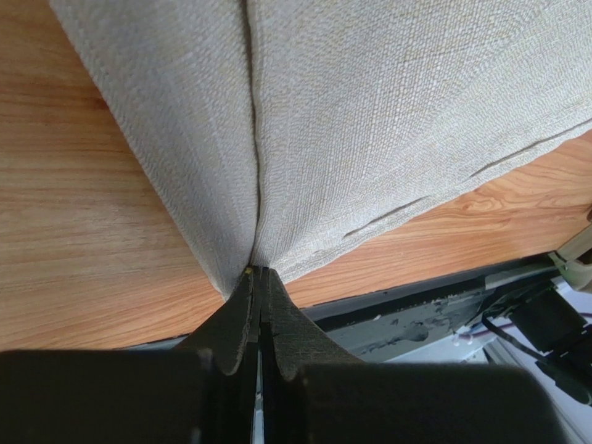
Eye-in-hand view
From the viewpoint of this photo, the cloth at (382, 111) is 123 mm away.
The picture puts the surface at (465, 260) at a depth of 305 mm.
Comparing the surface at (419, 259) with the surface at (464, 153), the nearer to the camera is the surface at (464, 153).
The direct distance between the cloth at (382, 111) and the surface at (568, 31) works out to 71 mm.
